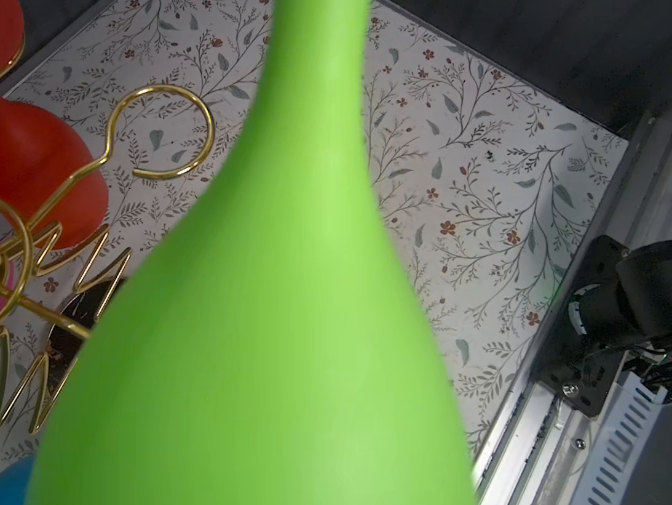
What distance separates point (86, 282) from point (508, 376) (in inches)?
18.43

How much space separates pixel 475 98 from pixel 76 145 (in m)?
0.534

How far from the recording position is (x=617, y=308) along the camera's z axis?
1.569 ft

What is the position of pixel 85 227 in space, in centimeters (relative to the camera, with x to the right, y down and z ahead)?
(-19.9, -1.9, 29.4)

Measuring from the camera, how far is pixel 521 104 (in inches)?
25.37

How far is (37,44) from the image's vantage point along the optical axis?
20.70 inches

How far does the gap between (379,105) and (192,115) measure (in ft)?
0.840

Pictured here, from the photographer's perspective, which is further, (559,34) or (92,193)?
(559,34)

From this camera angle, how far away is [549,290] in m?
0.553

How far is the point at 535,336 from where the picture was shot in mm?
530

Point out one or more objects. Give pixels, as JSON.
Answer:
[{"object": "red glass", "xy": [29, 161]}]

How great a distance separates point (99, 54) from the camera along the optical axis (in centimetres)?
52.8

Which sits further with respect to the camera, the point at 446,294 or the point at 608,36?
the point at 608,36

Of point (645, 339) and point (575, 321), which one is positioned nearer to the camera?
point (645, 339)

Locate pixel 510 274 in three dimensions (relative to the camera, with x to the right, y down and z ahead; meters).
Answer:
(0.194, 0.024, 0.549)

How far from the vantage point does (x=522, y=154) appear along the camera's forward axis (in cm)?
61.4

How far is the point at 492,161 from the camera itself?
60.2 cm

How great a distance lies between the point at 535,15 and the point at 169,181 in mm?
544
